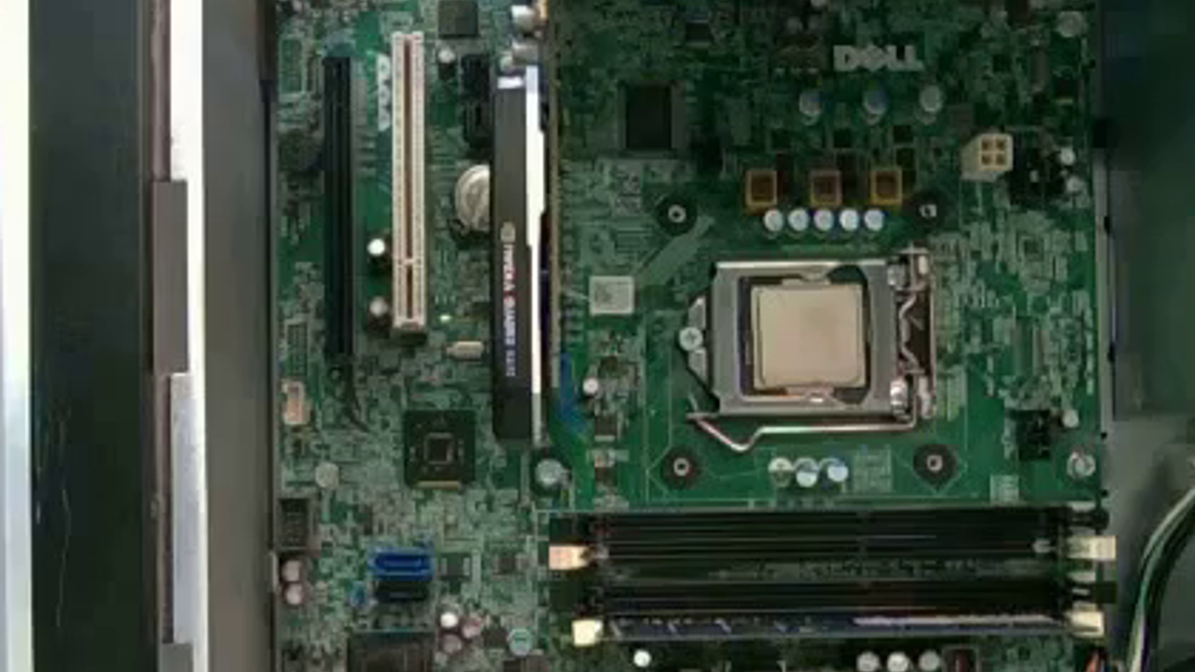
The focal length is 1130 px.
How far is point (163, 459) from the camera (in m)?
0.186
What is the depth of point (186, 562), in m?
0.189
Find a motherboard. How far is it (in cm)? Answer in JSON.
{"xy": [689, 357], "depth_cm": 33.9}
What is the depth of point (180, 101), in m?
0.192
